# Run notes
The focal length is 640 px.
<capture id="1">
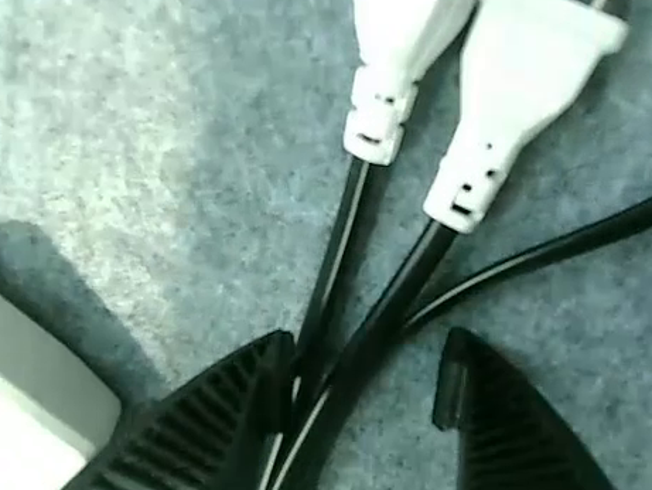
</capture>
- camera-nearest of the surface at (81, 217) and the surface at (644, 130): The surface at (644, 130).
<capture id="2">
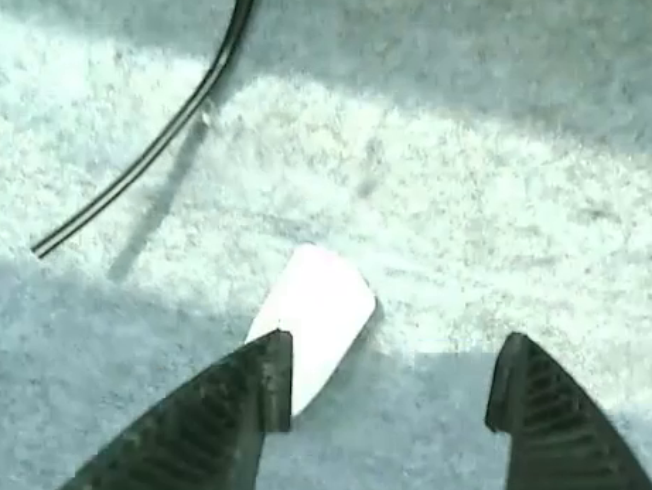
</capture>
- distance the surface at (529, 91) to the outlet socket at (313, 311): 9.9 centimeters.
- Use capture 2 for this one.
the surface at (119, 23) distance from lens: 19.4 centimeters.
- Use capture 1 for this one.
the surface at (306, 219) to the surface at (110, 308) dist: 4.6 centimeters.
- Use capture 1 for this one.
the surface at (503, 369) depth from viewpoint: 10.7 centimeters.
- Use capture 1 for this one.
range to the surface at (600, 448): 12.7 centimeters.
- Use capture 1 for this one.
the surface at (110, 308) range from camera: 13.4 centimeters.
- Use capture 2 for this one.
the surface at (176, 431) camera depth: 9.8 centimeters.
